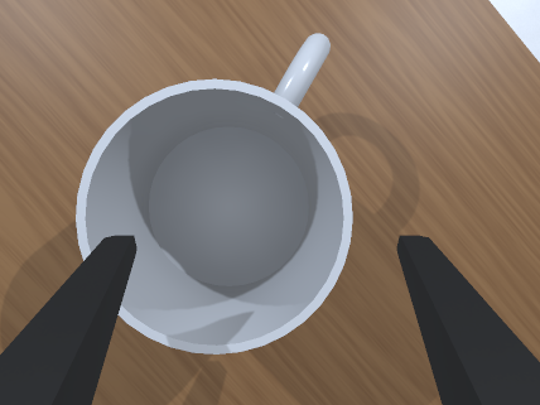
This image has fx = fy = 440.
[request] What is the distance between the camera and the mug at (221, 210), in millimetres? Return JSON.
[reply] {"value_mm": 227}
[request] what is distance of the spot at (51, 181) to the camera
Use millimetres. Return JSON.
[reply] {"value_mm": 227}
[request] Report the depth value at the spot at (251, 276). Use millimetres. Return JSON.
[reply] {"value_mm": 229}
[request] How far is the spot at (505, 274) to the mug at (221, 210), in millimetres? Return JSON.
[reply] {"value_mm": 158}
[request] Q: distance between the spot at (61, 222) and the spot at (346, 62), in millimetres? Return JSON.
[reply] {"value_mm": 171}
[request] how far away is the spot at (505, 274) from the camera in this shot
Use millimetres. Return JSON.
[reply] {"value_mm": 239}
